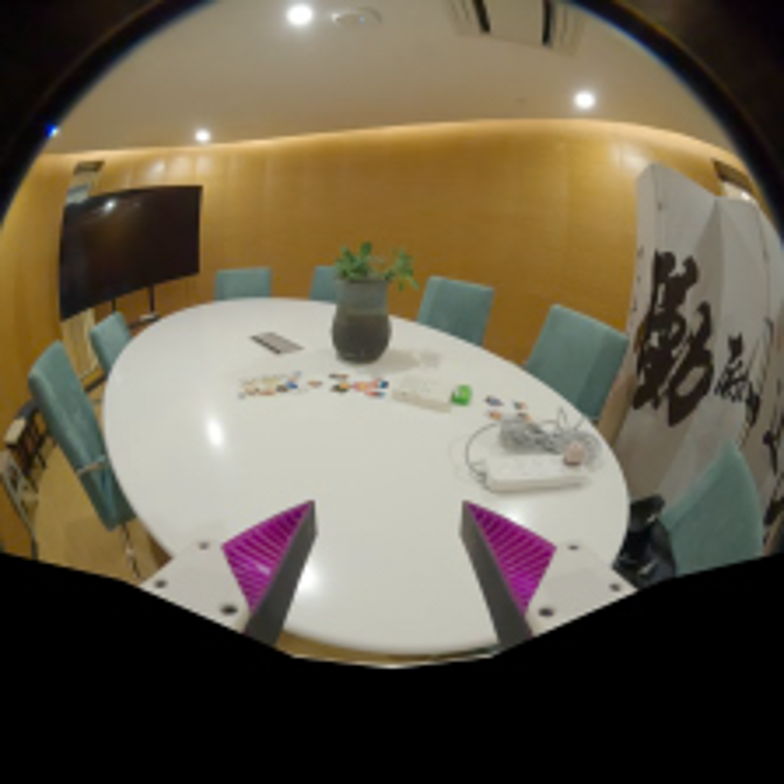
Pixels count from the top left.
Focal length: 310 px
1. Looking at the dark plant pot at (362,327), how wide is it in centimetres? A rough figure will do. Write numbers in words.
Eighteen centimetres.
2. Range to the dark plant pot at (362,327) in centimetres? A rough figure will do. Write numbers in words.
Ninety-four centimetres.
3. Along whichever side is longest, how long is the dark plant pot at (362,327) in centimetres? A rough figure will do. Write numbers in words.
Twenty-six centimetres.
